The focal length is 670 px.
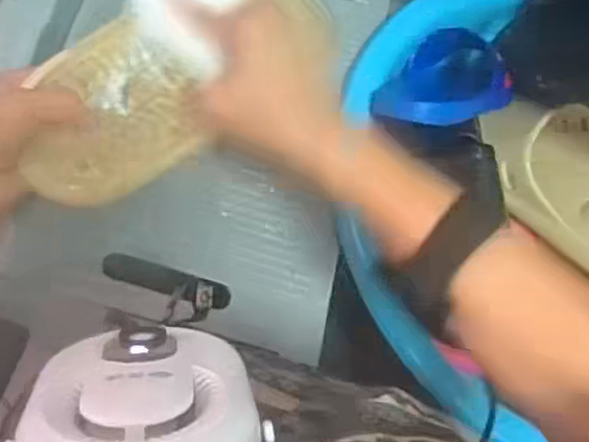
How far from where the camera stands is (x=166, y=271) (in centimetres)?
49.8

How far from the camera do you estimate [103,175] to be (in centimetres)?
40.1

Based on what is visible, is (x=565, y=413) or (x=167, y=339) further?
(x=565, y=413)

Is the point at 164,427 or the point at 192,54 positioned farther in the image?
the point at 192,54

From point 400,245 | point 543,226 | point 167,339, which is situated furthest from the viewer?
point 543,226

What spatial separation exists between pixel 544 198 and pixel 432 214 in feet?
1.017

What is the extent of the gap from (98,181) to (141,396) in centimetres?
19.9

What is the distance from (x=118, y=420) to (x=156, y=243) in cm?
30.0

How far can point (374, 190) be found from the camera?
14.74 inches

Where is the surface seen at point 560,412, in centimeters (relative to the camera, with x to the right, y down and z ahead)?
(12.2, 8.9, 33.3)

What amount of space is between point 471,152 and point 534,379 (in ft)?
0.771

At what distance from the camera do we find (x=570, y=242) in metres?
0.619

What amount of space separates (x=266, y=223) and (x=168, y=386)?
29.2 centimetres

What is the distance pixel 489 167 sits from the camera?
0.536 meters

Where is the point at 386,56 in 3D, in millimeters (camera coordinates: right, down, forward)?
(78, -142, 595)

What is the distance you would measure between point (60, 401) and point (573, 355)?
22.9cm

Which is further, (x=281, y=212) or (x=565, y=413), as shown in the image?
(x=281, y=212)

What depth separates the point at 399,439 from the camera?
9.26 inches

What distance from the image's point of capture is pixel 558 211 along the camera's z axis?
0.639 meters

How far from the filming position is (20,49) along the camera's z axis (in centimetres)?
47.6

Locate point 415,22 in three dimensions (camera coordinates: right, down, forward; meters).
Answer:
(0.106, -0.178, 0.616)

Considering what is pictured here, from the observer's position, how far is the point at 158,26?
418 mm

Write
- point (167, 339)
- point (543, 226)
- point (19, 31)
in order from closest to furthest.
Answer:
point (167, 339)
point (19, 31)
point (543, 226)
